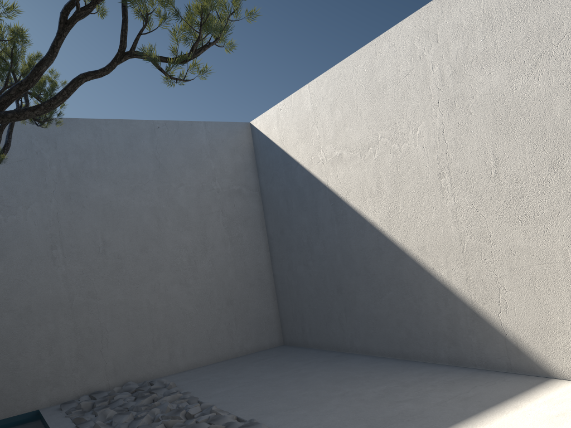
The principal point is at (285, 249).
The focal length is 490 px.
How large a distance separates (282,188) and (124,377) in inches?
103

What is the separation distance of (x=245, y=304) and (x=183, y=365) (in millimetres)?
983

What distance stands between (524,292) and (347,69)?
248 centimetres

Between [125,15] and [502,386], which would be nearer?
[125,15]

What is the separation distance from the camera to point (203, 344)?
5456 millimetres

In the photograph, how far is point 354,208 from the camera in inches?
182

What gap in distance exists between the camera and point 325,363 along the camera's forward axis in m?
4.66

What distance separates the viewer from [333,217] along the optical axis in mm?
4907

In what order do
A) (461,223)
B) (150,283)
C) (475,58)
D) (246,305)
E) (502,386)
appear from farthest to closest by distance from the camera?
(246,305), (150,283), (461,223), (475,58), (502,386)

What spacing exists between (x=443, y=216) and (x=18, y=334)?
3.87 m

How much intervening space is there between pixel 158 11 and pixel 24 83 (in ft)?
1.47

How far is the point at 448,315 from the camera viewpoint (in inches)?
152

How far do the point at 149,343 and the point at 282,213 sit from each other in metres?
2.04

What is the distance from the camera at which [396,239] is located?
4.23 metres

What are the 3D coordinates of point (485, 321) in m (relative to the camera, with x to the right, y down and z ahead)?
(1.46, 0.52, 3.58)

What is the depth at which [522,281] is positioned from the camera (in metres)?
3.31

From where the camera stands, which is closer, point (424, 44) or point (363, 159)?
point (424, 44)

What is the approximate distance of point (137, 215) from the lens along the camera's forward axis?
5207mm

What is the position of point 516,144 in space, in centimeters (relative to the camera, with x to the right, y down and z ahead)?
(151, -69, 323)

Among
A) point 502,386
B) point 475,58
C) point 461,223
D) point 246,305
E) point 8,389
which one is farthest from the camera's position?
point 246,305

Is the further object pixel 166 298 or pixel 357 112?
pixel 166 298

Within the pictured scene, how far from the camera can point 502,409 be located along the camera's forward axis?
110 inches

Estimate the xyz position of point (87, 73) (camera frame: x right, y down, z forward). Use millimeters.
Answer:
(-576, -513, 1437)
